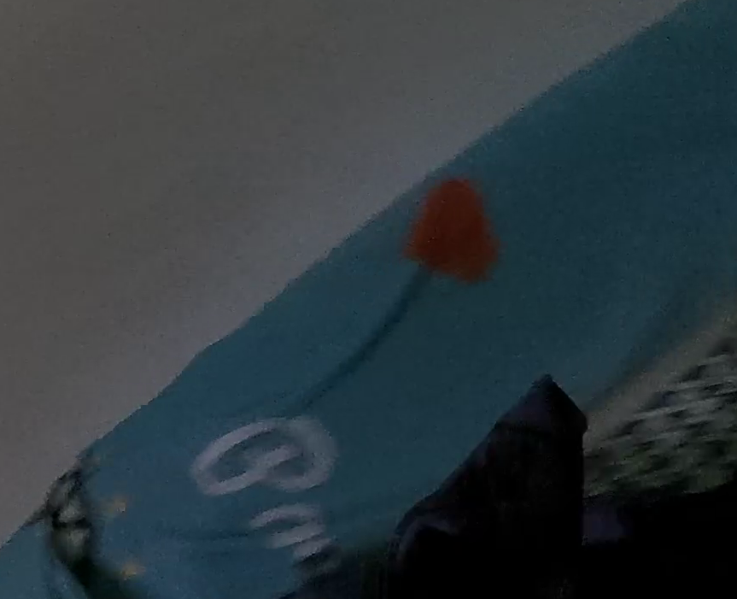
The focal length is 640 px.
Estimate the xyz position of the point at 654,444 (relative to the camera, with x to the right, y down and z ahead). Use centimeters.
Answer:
(14.6, 6.9, 29.6)

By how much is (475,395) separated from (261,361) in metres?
0.127

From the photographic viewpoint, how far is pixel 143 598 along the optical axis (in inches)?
14.81

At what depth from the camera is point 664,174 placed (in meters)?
0.344

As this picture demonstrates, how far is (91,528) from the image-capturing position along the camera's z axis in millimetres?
386

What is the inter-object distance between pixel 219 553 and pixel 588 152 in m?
0.330

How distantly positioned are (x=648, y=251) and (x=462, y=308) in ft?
0.374

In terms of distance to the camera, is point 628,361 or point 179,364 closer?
point 628,361

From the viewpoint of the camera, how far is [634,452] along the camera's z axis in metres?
0.303

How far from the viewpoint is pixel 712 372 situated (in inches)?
11.98

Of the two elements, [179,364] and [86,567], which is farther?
[179,364]

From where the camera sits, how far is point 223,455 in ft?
1.216

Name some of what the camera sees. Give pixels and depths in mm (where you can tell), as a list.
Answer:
- pale wall (131,95): 422 mm
- long blue bolster (473,334): 353 mm
- purple garment (524,488)

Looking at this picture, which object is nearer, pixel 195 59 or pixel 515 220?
pixel 515 220

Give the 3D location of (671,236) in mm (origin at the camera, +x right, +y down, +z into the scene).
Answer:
(174, -43, 342)

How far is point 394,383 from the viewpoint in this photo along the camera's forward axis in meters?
0.358

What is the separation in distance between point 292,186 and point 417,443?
19.7 cm

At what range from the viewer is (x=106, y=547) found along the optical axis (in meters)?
0.383
